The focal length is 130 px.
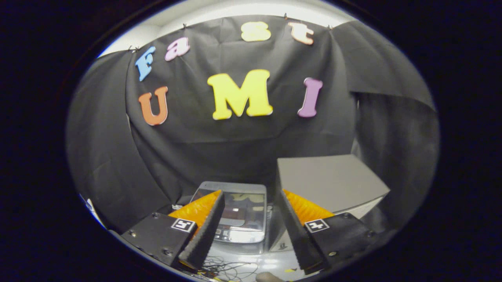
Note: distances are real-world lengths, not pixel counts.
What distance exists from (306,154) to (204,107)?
77.7cm

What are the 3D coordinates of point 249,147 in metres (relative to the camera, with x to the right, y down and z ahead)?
(-0.033, 0.037, 0.832)

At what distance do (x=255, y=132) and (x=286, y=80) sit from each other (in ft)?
1.37

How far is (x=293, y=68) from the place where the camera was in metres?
0.61

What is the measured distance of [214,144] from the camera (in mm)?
810

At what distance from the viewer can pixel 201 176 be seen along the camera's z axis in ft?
3.13

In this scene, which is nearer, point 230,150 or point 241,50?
point 241,50

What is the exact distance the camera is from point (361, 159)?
2.013 feet

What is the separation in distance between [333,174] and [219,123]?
67.7cm

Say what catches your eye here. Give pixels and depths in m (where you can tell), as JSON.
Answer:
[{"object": "plain grey box", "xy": [329, 184], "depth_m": 0.315}, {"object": "pale table", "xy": [251, 256]}, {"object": "small black-and-white square marker", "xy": [183, 225], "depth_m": 0.061}, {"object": "washing machine", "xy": [241, 219]}]

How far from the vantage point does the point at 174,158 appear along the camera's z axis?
864mm

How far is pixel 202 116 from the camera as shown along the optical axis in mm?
730

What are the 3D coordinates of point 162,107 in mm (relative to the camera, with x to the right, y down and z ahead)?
(-654, -281, 691)

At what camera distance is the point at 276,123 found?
763mm

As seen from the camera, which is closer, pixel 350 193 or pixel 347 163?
pixel 350 193

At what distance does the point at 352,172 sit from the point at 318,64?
762 millimetres

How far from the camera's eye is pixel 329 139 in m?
0.78

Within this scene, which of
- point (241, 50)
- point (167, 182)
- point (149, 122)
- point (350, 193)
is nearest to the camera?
point (350, 193)
